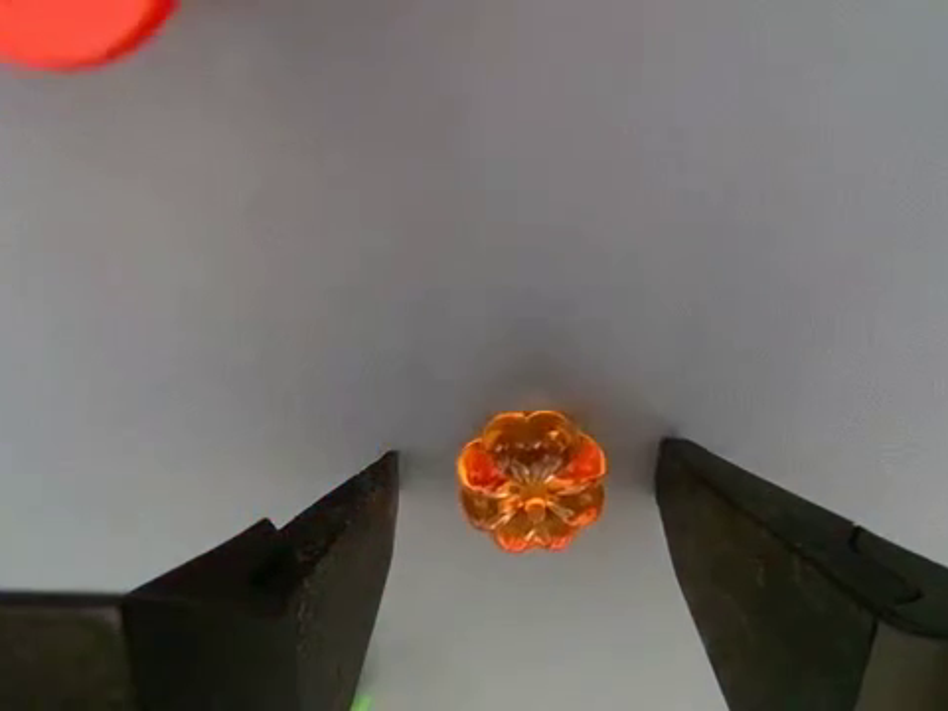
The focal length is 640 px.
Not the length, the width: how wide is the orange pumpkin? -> 1 inch
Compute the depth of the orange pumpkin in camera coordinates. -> 4 inches
